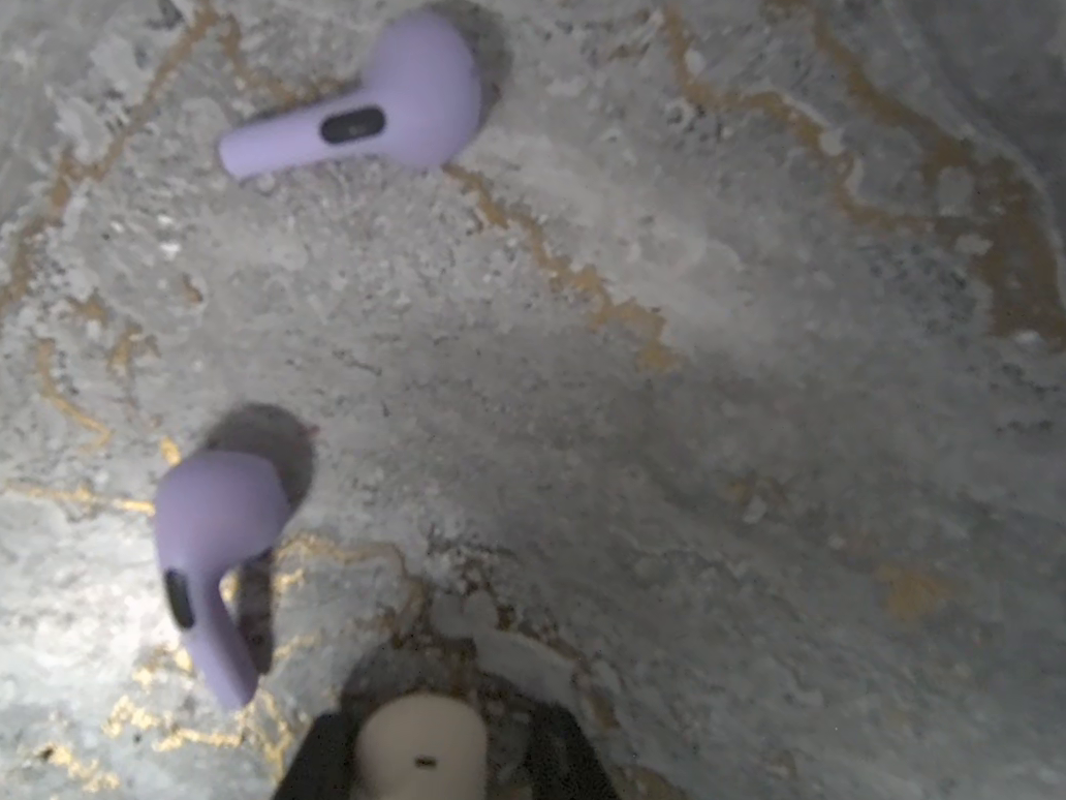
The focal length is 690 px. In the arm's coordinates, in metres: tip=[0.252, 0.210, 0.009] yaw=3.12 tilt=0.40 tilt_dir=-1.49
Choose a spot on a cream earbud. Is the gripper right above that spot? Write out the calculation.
Cream earbud: at (418, 747)
Where the gripper would land: (433, 752)
Gap right in the picture ≈ -0.002 m
Gap up in the picture ≈ 0.004 m
Picture right, in the arm's axes = (cos(yaw), sin(yaw)) = (cos(3.12), sin(3.12)) = (-1.000, 0.022)
Picture up, in the arm's axes = (-sin(yaw), cos(yaw)) = (-0.022, -1.000)
Move = gap right × picture right + gap up × picture up = -0.002 × (-1.000, 0.022) + 0.004 × (-0.022, -1.000) = (0.002, -0.004) m
Goal = tip + move = (0.252, 0.210) + (0.002, -0.004) = (0.254, 0.206) m
Distance to move = √(0.002² + (-0.004)²) = 0.004 m
Lined up (within 0.02 m)? 0.004 < 0.02, so yes
